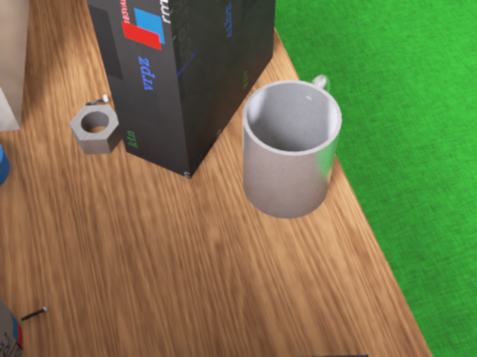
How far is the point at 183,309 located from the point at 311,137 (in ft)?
0.567

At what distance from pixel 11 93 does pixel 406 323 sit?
0.376 meters

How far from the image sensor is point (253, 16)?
0.507 m

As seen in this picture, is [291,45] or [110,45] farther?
[291,45]

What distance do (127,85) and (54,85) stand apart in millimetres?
157

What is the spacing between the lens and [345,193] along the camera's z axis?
508 mm

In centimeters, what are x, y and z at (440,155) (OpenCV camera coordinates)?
(51.5, -6.0, 157.6)

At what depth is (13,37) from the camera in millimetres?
565

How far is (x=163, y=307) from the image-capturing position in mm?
452

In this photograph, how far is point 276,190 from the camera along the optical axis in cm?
46.3

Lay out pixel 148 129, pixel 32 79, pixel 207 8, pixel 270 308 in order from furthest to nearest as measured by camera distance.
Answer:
1. pixel 32 79
2. pixel 148 129
3. pixel 270 308
4. pixel 207 8

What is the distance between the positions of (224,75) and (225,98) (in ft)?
0.090

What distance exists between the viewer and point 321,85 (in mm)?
477

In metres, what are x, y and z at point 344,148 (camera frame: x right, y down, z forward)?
(0.274, -0.078, 1.591)

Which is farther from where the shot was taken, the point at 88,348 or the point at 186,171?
the point at 186,171

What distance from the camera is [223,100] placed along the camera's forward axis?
1.692ft

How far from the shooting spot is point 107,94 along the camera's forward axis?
22.56 inches
